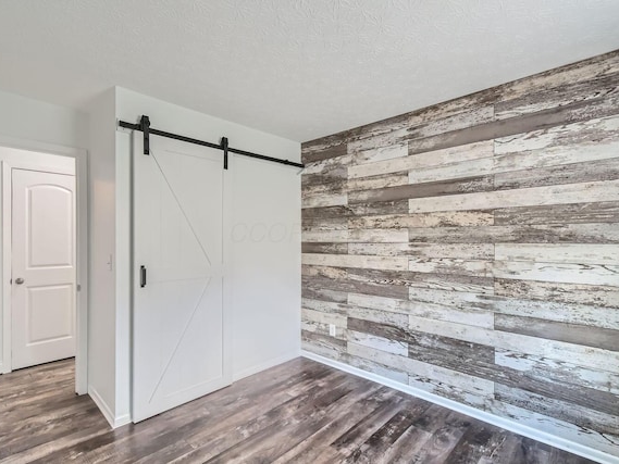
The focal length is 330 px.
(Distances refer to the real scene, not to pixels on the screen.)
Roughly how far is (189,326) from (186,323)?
1.8 inches

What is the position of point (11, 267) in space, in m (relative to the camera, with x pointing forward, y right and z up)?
(3.30, -3.06, -0.37)

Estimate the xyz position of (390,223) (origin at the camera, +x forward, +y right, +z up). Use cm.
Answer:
(312, 75, 8)

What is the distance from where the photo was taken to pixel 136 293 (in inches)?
96.5

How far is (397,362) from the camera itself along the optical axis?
3072 millimetres

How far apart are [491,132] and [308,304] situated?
2450 mm

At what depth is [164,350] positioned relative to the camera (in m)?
2.62

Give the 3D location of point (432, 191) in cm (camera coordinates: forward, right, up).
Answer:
(285, 104, 34)

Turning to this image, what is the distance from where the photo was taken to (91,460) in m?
2.01

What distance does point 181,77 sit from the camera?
2290 millimetres

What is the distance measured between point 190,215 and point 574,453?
3201mm

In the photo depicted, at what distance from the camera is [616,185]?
210 centimetres

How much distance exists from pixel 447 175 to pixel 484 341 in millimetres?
1331

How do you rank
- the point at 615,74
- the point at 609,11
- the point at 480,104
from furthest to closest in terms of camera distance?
the point at 480,104
the point at 615,74
the point at 609,11

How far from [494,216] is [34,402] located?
3.96m

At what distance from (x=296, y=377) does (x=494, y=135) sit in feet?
9.01

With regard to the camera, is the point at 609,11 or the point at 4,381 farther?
the point at 4,381

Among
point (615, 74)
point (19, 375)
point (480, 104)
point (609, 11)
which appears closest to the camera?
point (609, 11)

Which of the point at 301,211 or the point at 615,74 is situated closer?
the point at 615,74

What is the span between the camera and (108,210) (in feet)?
8.21

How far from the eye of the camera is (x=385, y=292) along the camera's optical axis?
3.15 meters

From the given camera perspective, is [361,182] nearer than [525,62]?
No

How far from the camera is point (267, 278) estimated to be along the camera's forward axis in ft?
11.5
